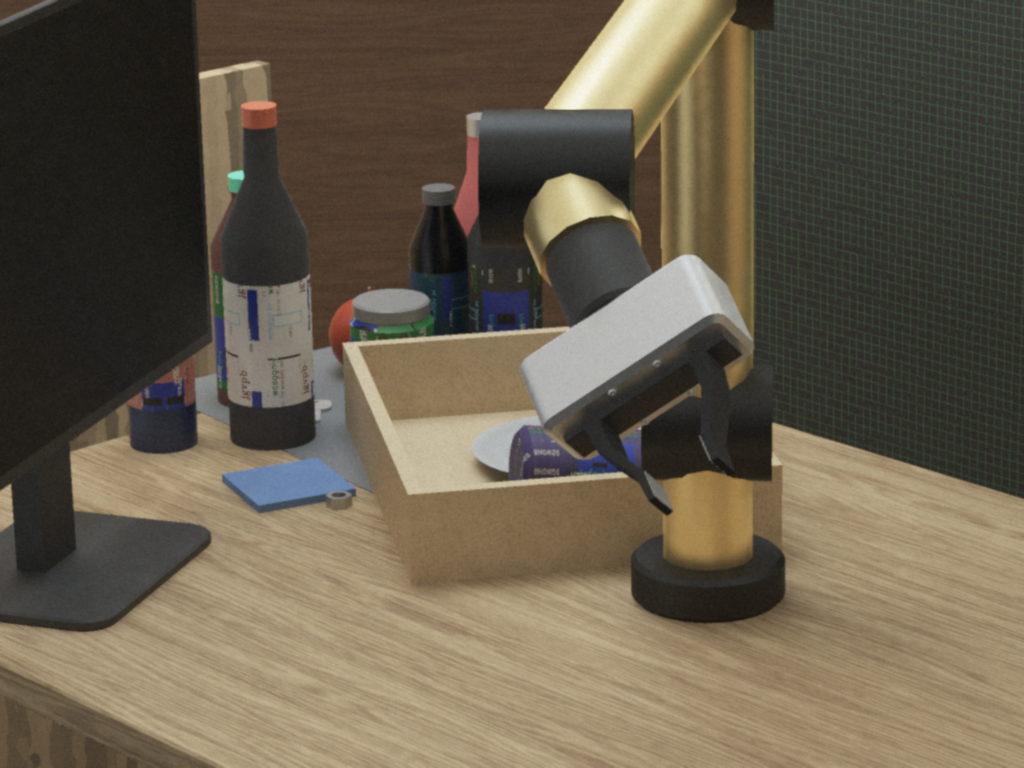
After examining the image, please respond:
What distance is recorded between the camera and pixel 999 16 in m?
3.126

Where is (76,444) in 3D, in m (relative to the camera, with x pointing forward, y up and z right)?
(3.407, -0.060, -0.434)

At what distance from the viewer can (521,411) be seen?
10.079ft

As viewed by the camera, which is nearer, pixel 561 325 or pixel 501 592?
pixel 501 592

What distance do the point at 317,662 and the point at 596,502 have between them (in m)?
0.283

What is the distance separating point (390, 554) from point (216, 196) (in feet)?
2.651

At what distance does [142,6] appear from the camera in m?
2.753

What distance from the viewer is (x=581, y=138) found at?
2.216m

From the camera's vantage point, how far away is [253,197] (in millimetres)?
2940

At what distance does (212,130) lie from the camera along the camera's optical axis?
11.285 feet

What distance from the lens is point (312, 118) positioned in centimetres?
562.6

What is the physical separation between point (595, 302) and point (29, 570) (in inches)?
28.72

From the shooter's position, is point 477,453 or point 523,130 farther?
point 477,453

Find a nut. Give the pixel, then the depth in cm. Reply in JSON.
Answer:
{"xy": [338, 500], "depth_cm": 284.7}

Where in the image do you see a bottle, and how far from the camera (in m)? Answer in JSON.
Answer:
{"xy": [267, 300], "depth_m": 2.950}

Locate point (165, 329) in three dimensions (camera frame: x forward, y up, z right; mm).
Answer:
(2848, 45, -289)

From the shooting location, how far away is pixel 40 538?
2.691 metres

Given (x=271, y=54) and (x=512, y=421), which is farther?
(x=271, y=54)

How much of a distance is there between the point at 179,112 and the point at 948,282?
81.3cm
